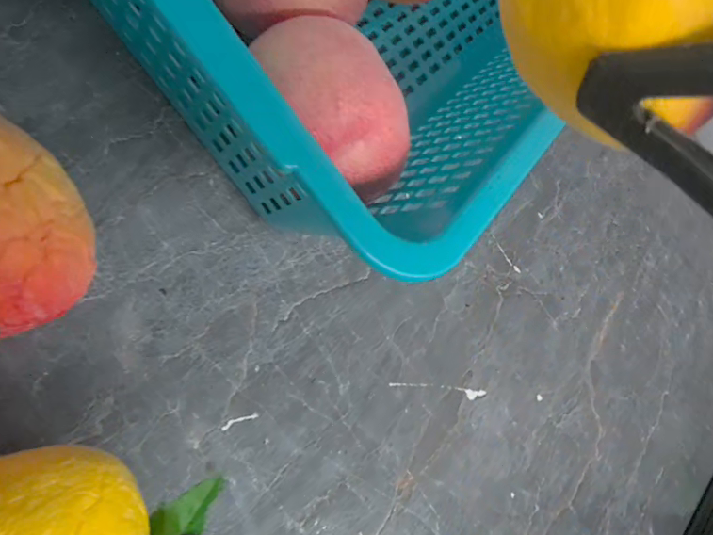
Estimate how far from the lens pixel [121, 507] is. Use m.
0.202 metres, roughly.
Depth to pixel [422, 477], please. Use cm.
Maybe 33.8 centimetres.
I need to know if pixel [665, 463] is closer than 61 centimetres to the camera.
yep
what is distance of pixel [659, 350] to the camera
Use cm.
It's about 47.5 centimetres away.
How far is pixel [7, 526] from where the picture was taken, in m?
Around 0.189 metres.
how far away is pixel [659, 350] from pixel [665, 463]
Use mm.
Roughly 80 millimetres in a straight line.
